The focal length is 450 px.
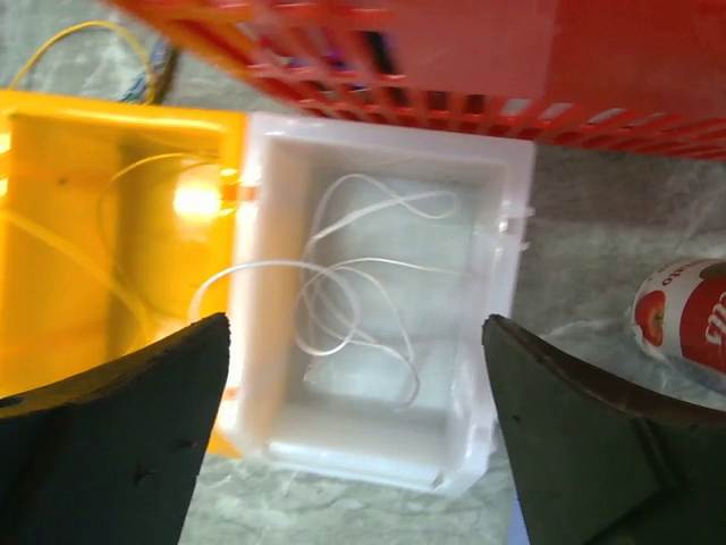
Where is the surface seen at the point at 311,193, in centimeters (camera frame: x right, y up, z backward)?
(-3.5, 4.5, -26.2)

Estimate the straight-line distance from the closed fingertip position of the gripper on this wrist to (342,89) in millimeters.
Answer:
83

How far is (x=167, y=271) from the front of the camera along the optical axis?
27.8cm

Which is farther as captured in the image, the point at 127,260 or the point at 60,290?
the point at 127,260

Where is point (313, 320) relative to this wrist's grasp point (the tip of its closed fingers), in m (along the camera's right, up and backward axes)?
(-0.029, -0.012, -0.119)

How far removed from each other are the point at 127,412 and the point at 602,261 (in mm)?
248

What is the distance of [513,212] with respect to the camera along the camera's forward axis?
0.18 metres

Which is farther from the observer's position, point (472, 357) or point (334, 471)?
point (334, 471)

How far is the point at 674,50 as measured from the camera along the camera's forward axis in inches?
3.70

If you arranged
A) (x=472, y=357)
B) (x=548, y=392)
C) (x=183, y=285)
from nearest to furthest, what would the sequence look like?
(x=548, y=392), (x=472, y=357), (x=183, y=285)

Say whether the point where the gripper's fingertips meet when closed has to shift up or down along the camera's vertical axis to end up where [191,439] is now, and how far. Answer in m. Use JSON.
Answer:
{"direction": "down", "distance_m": 0.027}

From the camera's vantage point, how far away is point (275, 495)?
0.923 feet

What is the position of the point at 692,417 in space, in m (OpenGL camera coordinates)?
(0.049, -0.022, -0.067)

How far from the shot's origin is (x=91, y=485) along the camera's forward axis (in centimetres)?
7.8

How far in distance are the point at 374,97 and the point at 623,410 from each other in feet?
0.43

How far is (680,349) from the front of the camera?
0.21m

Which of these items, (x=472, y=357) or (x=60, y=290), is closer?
(x=472, y=357)

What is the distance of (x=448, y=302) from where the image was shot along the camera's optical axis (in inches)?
10.26

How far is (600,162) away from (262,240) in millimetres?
192

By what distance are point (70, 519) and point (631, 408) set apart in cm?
9.6

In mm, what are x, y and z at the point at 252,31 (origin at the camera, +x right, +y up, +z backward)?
(-30, 60, -110)

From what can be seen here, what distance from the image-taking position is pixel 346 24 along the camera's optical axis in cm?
9.8

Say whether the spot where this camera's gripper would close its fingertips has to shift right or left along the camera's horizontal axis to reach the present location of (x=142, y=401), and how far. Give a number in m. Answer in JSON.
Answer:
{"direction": "left", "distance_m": 0.043}

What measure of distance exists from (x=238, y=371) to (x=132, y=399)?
0.11 meters

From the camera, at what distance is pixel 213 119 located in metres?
0.19

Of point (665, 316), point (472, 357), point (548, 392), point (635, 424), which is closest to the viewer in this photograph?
point (635, 424)

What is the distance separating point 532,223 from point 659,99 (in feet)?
0.43
